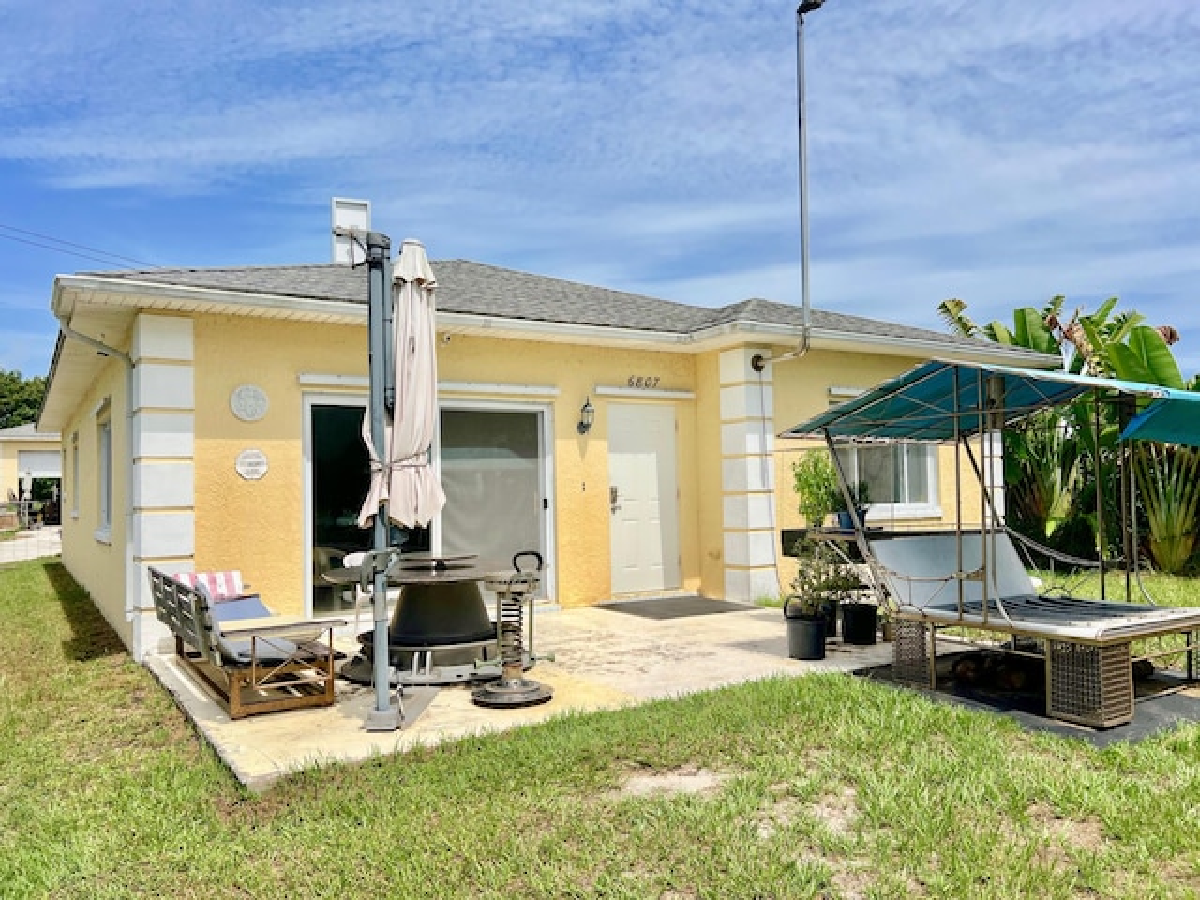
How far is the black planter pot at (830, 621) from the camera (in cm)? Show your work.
Edges: (830, 598), (830, 639)
Real size ~ 39.5 cm
Size in pixels = 639 - 598 = 41 px
Focal length ~ 870 px
Depth = focal length * real size / size in pixels = 870 * 39.5 / 41 = 838.2 cm
